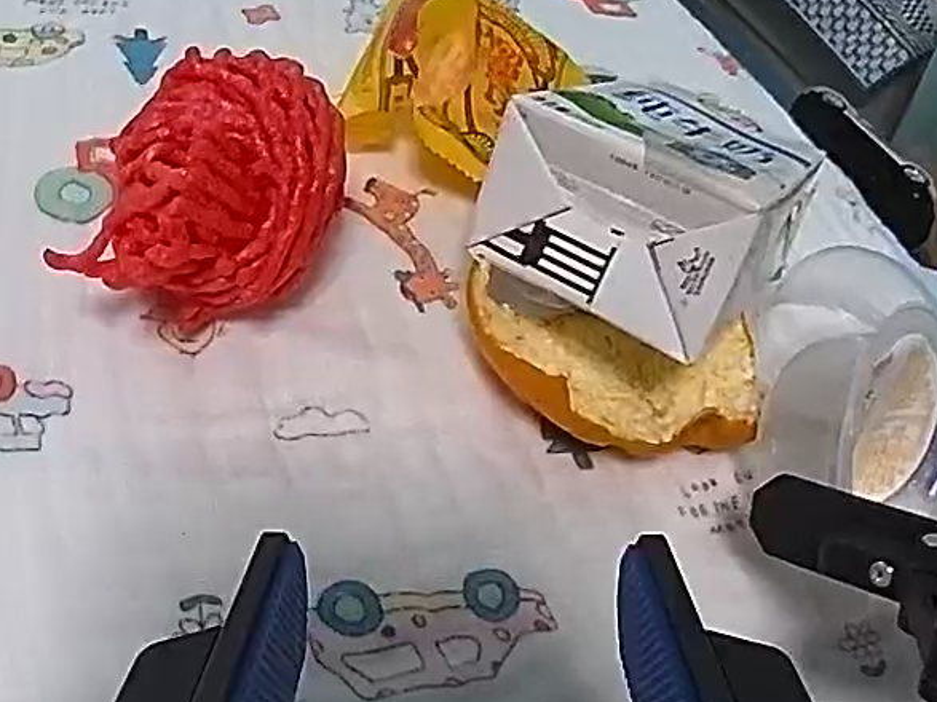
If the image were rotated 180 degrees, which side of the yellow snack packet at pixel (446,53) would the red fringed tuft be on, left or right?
right

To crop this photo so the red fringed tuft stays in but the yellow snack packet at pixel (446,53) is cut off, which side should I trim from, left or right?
right

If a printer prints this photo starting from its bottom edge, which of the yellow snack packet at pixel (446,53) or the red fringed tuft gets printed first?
the red fringed tuft

